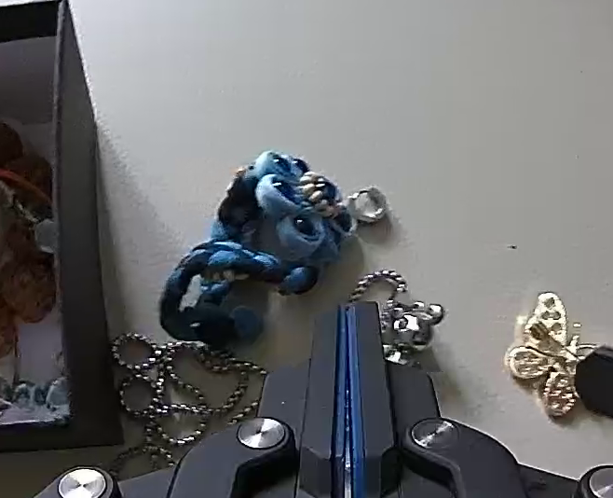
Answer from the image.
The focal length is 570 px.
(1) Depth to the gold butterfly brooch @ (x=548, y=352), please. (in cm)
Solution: The camera is 17.9 centimetres from the gold butterfly brooch @ (x=548, y=352).
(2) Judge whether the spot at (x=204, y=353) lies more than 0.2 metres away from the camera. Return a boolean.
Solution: False
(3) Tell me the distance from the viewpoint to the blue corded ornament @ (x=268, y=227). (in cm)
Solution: 17.5 centimetres or so.
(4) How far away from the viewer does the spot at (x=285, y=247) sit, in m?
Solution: Close to 0.167 metres.
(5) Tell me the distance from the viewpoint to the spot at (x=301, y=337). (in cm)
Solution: Somewhere near 17.6 centimetres.
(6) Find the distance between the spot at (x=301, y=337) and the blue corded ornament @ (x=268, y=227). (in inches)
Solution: Estimated: 1.4 inches.
